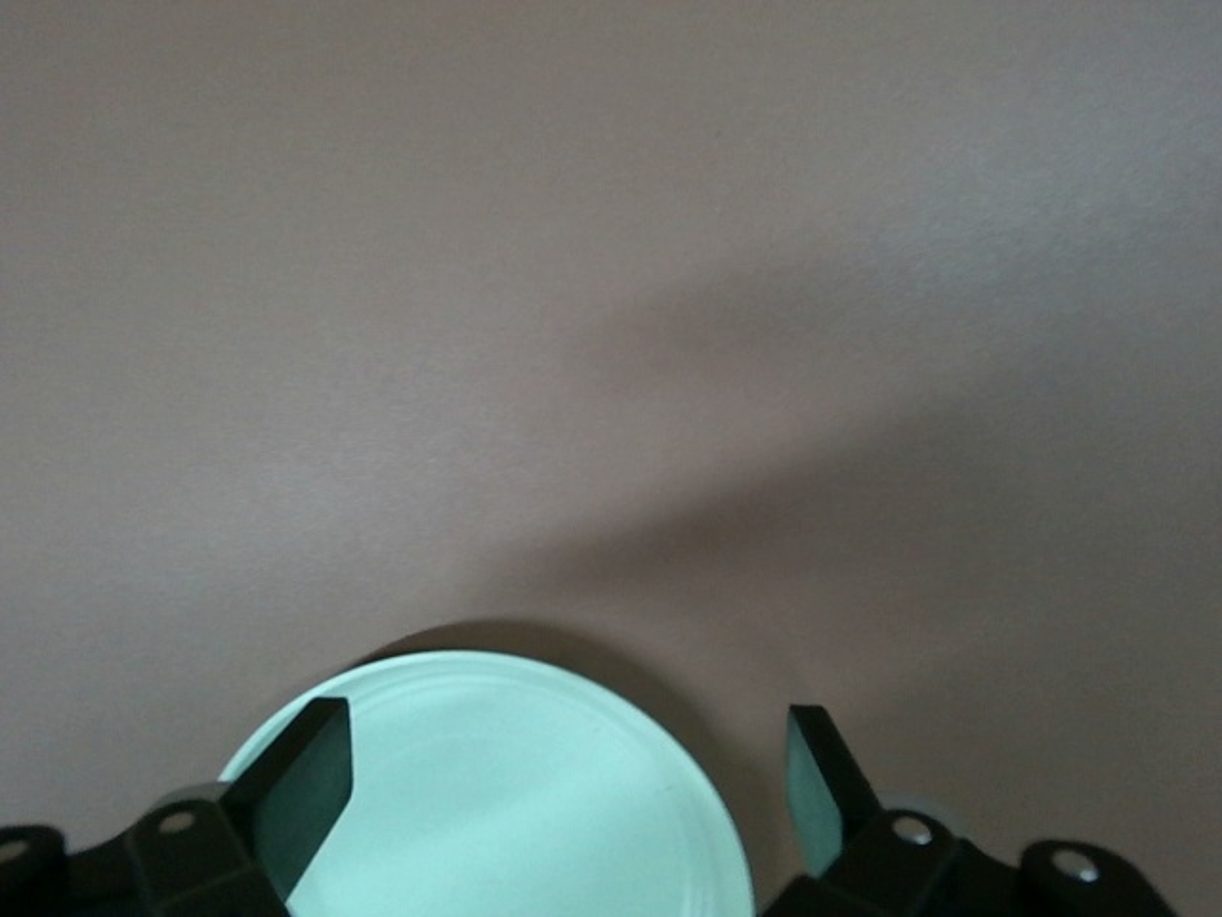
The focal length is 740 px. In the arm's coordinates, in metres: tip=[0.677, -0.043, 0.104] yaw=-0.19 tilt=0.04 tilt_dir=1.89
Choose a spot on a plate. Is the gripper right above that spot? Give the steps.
Plate: at (520, 793)
Spot straight below the gripper: (595, 622)
Gap right in the image ≈ -0.029 m
Gap up in the image ≈ -0.063 m
Image right, in the arm's axes = (cos(yaw), sin(yaw)) = (cos(-0.19), sin(-0.19)) = (0.982, -0.189)
Image up, in the arm's axes = (-sin(yaw), cos(yaw)) = (0.189, 0.982)
Move = gap right × image right + gap up × image up = -0.029 × (0.982, -0.189) + (-0.063) × (0.189, 0.982) = (-0.040, -0.056) m
Target = tip + move = (0.677, -0.043) + (-0.040, -0.056) = (0.637, -0.099) m
Length of the move = √((-0.040)² + (-0.056)²) = 0.069 m
Lined up (within 0.02 m)? 0.069 ≥ 0.02, so no
